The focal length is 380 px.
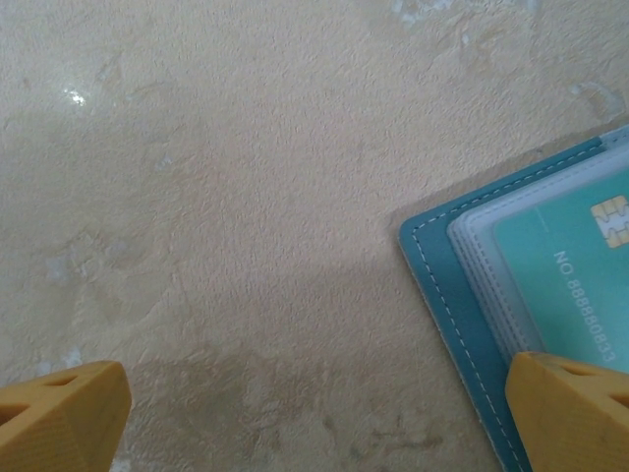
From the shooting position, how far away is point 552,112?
107mm

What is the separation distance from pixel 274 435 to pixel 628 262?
9.8cm

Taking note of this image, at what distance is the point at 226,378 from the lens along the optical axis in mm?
106

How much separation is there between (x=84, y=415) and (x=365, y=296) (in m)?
0.071

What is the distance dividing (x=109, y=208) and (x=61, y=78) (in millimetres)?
46

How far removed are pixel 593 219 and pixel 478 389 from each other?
2.00 inches

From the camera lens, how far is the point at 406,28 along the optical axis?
11.3 centimetres

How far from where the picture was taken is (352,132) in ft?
0.363

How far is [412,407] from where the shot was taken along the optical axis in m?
0.101

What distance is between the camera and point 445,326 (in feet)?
0.326

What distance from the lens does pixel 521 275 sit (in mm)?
93

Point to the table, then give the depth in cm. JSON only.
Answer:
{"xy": [246, 197], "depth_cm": 11.1}

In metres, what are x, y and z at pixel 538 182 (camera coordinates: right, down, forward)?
(0.058, -0.013, 0.097)

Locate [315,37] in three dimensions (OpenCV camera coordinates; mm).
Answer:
(2, -59, 115)

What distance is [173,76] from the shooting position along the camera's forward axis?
0.117 metres
